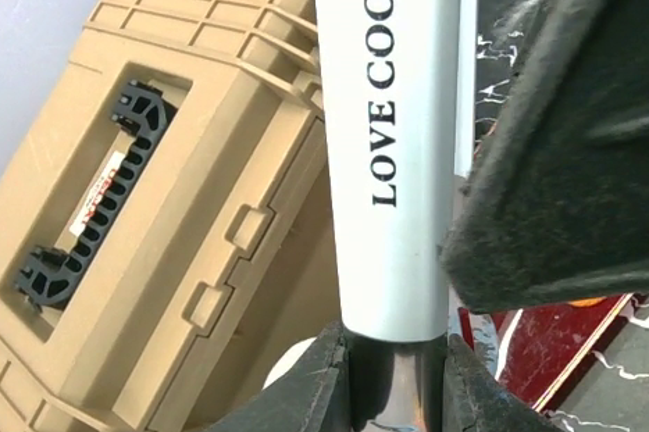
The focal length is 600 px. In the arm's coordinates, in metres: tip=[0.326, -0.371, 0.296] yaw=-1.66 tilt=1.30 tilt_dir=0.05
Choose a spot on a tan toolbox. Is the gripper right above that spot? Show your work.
Tan toolbox: pixel (113, 367)
Where the gripper would land: (483, 386)
Offset right in the picture ≈ -0.215 m
Offset up in the picture ≈ 0.033 m
Picture right, in the arm's axes = (cos(yaw), sin(yaw)) = (cos(-1.66), sin(-1.66)) = (-0.089, -0.996)
Picture up, in the arm's axes = (-sin(yaw), cos(yaw)) = (0.996, -0.089)
Move = offset right * picture right + offset up * picture up = -0.215 * (-0.089, -0.996) + 0.033 * (0.996, -0.089) = (0.052, 0.211) m
Target = tip + move = (0.326, -0.371) + (0.052, 0.211) = (0.378, -0.160) m
Length of the move = sqrt(0.052^2 + 0.211^2) = 0.217 m
Lined up (within 0.02 m)? 0.217 >= 0.02, so no
